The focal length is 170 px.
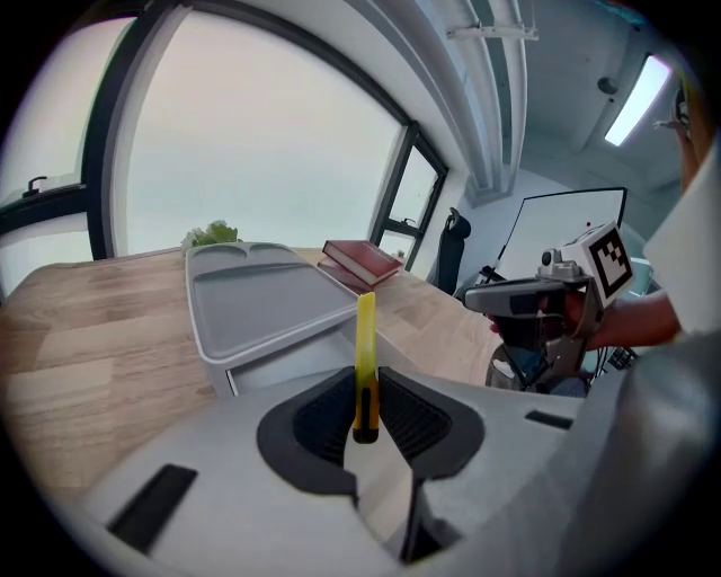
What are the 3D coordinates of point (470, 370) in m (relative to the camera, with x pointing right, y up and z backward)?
(0.210, -0.162, -0.280)

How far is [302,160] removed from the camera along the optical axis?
2.373ft

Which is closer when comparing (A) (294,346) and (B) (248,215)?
(A) (294,346)

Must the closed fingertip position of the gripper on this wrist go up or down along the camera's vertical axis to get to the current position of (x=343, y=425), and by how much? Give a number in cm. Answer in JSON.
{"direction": "down", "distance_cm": 2.7}

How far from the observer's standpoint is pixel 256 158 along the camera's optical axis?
0.575m

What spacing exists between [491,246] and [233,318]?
3106 millimetres

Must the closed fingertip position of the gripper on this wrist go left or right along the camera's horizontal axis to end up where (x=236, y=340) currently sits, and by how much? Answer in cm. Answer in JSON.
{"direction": "left", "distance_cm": 11.1}

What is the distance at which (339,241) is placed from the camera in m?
0.464

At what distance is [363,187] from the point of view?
3.584 feet

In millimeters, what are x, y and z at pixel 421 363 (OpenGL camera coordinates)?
(103, -132, -271)

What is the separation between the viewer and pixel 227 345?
11.0 cm

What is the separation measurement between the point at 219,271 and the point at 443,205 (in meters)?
2.205

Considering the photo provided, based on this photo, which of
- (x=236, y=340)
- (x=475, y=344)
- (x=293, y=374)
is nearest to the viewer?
(x=236, y=340)

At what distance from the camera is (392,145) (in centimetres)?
104.6

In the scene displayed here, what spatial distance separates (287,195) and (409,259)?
1.668 m

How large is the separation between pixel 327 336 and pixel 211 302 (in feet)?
0.508

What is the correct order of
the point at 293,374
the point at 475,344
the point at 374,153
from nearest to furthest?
the point at 293,374
the point at 475,344
the point at 374,153

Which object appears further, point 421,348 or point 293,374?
point 421,348

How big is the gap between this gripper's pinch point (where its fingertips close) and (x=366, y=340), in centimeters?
2.0

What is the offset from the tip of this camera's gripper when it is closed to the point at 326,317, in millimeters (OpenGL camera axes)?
(-47, 21, -68)

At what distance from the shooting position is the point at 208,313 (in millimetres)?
129

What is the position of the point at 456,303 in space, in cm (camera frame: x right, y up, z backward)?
(35.2, -6.1, -58.6)

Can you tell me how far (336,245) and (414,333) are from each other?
286 mm

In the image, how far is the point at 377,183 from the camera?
1156mm

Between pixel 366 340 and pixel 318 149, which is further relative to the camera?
pixel 318 149

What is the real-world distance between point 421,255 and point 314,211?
5.010ft

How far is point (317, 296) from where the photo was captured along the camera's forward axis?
8.66 inches
